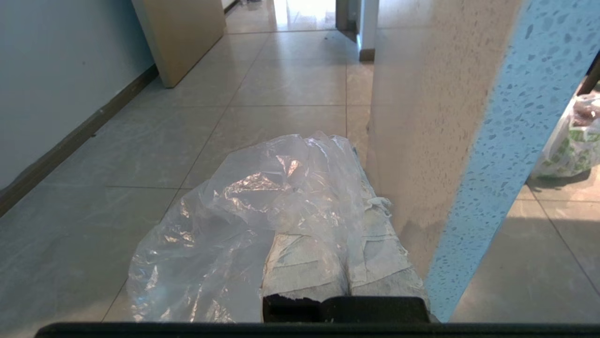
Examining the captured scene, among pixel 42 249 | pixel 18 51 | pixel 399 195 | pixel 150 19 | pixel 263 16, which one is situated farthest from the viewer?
pixel 263 16

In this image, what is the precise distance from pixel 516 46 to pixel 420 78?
0.176 m

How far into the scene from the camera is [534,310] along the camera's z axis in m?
0.717

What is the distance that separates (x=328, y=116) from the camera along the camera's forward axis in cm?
144.0

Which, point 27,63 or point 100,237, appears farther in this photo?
point 27,63

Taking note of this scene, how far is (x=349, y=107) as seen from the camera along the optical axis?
1.488 m

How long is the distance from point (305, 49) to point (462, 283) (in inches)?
82.91

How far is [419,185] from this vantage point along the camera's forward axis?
0.303 metres

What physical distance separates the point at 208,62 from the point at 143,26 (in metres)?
0.541

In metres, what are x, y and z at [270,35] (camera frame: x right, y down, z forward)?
(-0.240, -1.090, 2.430)

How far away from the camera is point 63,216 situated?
1052mm

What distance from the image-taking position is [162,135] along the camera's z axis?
55.50 inches

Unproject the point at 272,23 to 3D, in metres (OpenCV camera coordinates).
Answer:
(-0.248, -1.312, 2.682)

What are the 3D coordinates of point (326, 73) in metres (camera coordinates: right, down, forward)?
(0.159, -0.582, 1.807)

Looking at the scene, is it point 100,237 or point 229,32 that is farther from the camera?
point 229,32

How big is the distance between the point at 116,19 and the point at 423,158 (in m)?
1.880

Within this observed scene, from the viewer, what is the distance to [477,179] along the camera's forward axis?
19.2 centimetres

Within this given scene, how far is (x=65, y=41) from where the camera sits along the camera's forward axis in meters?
1.310

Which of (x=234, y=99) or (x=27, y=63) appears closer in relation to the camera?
(x=27, y=63)

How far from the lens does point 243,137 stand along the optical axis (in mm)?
1346

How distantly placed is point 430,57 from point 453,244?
0.166 meters

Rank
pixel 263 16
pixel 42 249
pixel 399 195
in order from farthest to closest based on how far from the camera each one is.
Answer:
pixel 263 16 → pixel 42 249 → pixel 399 195

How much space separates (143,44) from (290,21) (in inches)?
53.32
